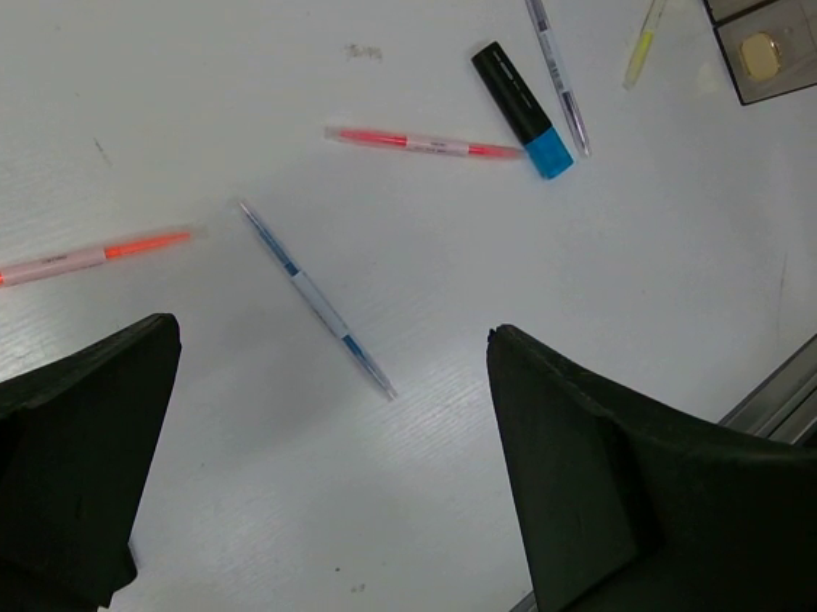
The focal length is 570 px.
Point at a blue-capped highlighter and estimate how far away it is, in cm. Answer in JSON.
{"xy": [518, 105], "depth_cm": 40.2}
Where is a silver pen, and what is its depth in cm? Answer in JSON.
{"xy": [534, 3], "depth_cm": 42.8}
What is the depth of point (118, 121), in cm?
30.8
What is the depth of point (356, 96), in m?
0.366
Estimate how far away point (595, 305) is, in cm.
43.5
